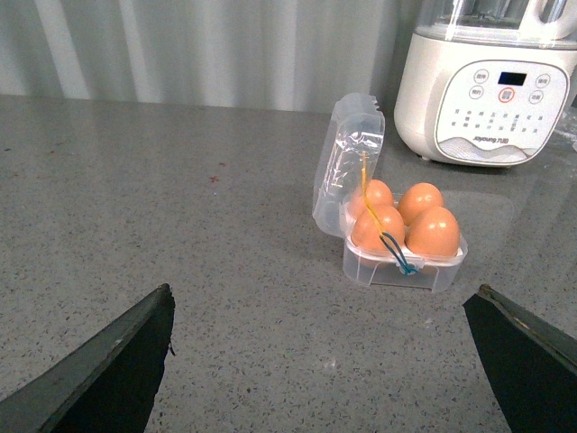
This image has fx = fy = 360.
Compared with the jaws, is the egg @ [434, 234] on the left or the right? Right.
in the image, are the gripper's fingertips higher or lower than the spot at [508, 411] Higher.
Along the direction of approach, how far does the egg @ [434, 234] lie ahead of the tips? 157 millimetres.
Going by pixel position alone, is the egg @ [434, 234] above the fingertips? Yes.
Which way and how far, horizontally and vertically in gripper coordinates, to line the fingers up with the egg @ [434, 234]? 104 millimetres to the right, 77 millimetres down.
